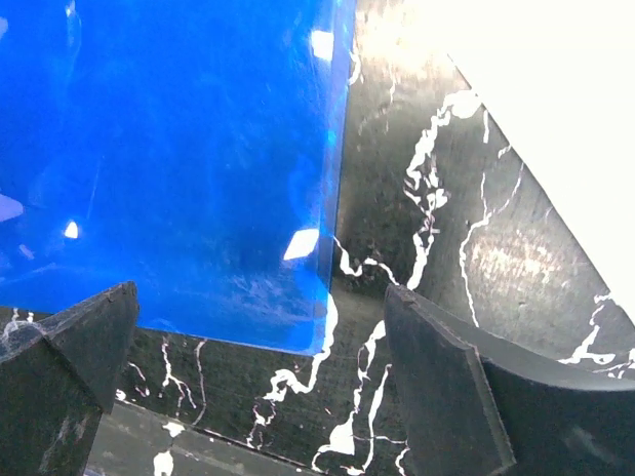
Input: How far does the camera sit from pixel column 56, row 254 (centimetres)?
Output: About 24.3 centimetres.
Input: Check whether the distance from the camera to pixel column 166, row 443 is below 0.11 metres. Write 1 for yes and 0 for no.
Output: 0
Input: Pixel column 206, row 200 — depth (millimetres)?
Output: Depth: 215 millimetres.
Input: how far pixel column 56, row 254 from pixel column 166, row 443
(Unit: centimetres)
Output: It comes to 13.2 centimetres.
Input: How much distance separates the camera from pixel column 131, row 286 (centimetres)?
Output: 14.4 centimetres or so.
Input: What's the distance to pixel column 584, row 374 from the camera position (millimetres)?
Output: Approximately 77 millimetres.
